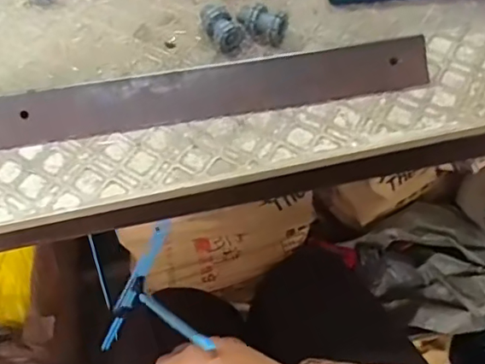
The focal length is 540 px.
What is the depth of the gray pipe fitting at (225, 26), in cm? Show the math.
Endpoints: (203, 7), (238, 48)
Actual span ≈ 4.1 cm
Span in pixels = √((238 − 203)² + (48 − 7)²) = 54 px
Distance = focal length × actual span ÷ span in pixels = 540 × 4.1 ÷ 54 = 41.0 cm
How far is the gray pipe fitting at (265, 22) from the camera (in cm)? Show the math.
Endpoints: (237, 15), (285, 32)
Actual span ≈ 3.9 cm
Span in pixels = √((285 − 237)² + (32 − 15)²) = 51 px
Distance = focal length × actual span ÷ span in pixels = 540 × 3.9 ÷ 51 = 41.3 cm
